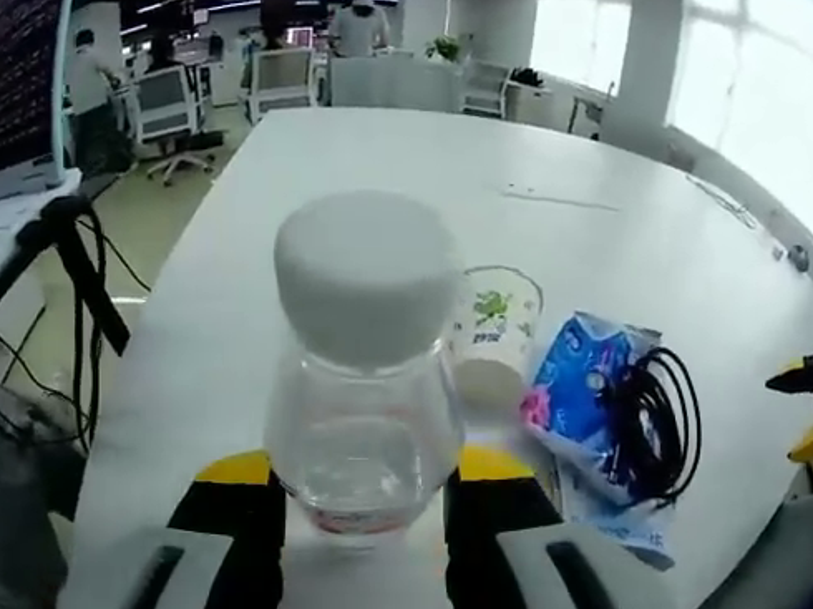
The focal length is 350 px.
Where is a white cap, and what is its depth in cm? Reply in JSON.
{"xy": [367, 267], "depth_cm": 5.0}
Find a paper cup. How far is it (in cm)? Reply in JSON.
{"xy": [500, 301], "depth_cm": 21.9}
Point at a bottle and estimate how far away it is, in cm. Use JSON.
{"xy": [364, 423], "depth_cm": 7.2}
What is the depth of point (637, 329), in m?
0.245
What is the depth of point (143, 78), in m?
1.750
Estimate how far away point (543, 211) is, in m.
0.469
